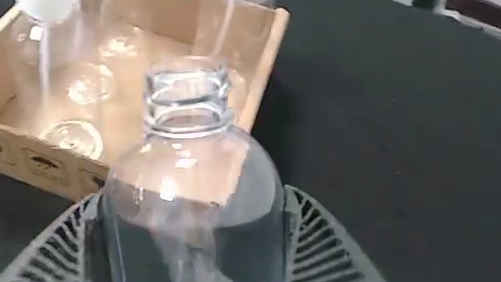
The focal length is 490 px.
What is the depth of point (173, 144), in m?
0.11
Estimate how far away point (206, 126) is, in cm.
10.9
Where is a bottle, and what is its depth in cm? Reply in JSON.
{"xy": [191, 202], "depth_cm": 10.6}
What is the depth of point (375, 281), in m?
0.09
